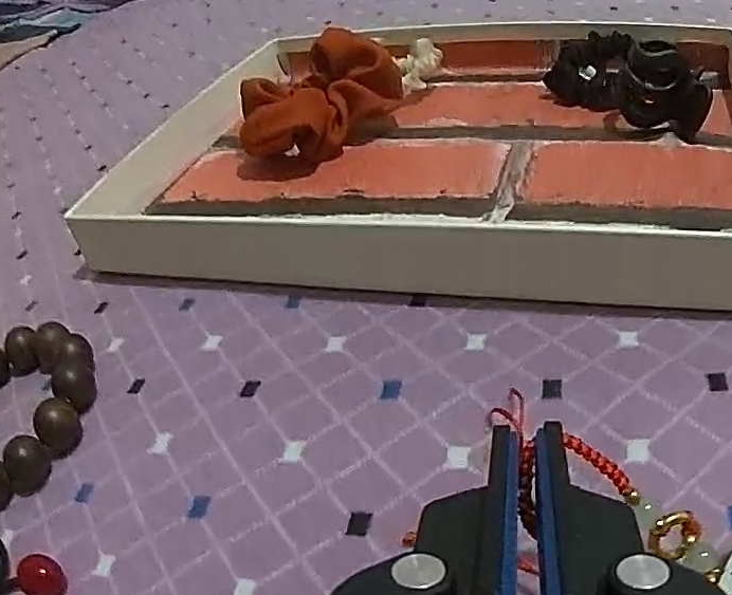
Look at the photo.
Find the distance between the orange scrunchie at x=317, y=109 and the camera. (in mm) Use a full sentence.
Along the camera's viewing axis, the orange scrunchie at x=317, y=109 is 338mm out.
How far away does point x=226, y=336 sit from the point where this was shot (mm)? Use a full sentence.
Point x=226, y=336 has a depth from the camera of 260mm.
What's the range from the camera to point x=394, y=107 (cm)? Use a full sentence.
The estimated depth of point x=394, y=107 from the camera is 36.1cm.
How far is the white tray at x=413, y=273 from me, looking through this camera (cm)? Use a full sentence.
In camera coordinates, the white tray at x=413, y=273 has a depth of 24.5cm.
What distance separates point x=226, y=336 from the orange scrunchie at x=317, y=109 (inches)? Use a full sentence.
The orange scrunchie at x=317, y=109 lies at a distance from point x=226, y=336 of about 5.6in.
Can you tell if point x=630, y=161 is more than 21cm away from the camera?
yes
